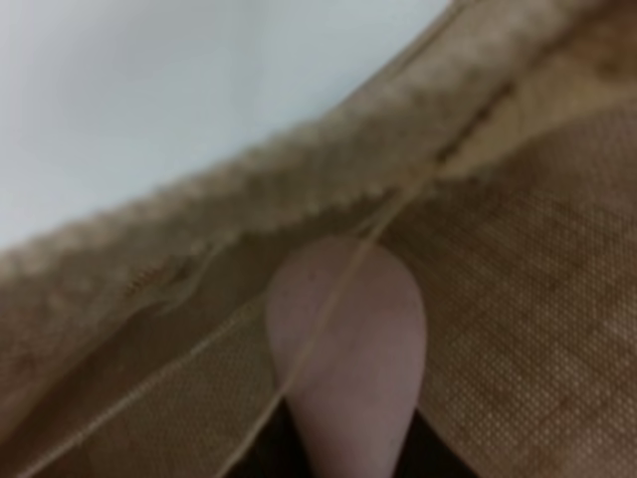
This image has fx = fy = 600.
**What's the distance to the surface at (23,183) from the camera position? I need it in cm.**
Around 32.3 centimetres.

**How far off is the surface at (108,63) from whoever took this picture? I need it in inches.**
Around 12.9 inches.

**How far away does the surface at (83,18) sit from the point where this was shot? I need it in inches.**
Around 13.2 inches.

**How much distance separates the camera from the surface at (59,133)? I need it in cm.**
Around 32.6 centimetres.

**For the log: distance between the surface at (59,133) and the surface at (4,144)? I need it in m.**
Around 0.031 metres.

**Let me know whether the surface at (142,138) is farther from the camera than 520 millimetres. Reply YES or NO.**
NO.

